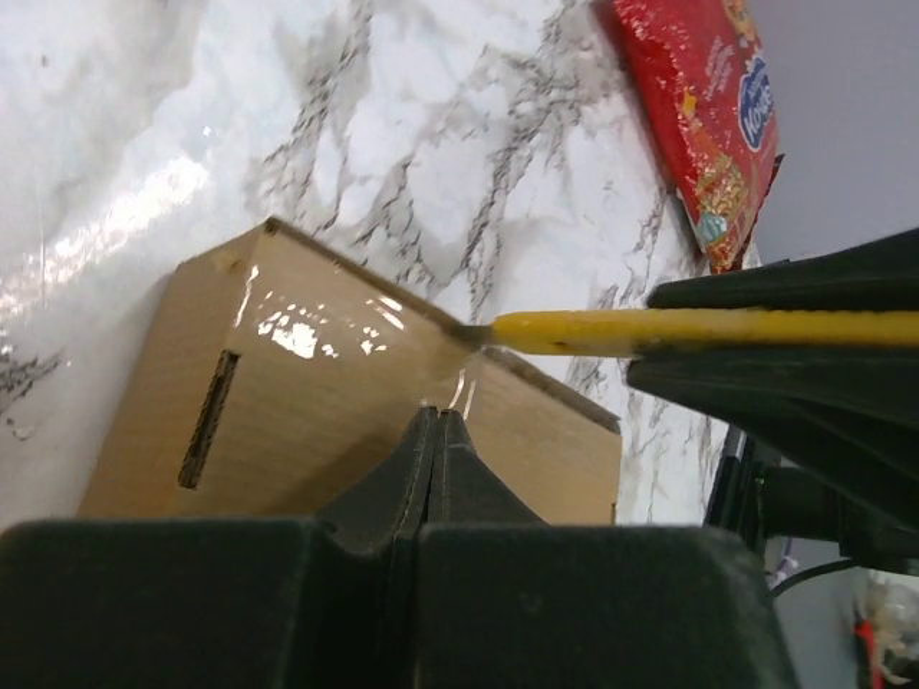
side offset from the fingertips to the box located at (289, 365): Left 1.4 inches
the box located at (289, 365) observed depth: 5.2 inches
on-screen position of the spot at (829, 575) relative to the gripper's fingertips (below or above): Below
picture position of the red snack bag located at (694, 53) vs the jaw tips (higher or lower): Higher
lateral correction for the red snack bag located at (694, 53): Right
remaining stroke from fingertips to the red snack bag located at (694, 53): 13.2 inches
